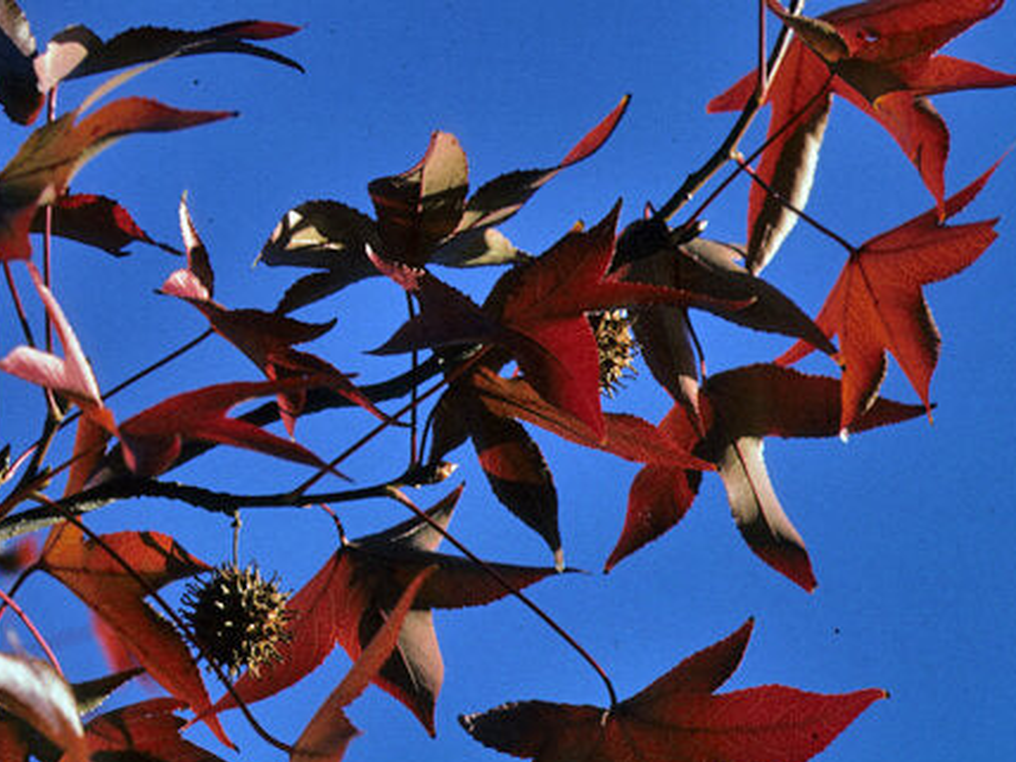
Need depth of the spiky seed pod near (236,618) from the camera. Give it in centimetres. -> 64.5 cm.
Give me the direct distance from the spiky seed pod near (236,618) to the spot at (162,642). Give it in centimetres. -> 6.9 cm.
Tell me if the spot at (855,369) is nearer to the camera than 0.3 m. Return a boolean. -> False
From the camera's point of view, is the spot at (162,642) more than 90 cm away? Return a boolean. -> False
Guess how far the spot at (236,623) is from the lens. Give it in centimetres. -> 64.5 cm.
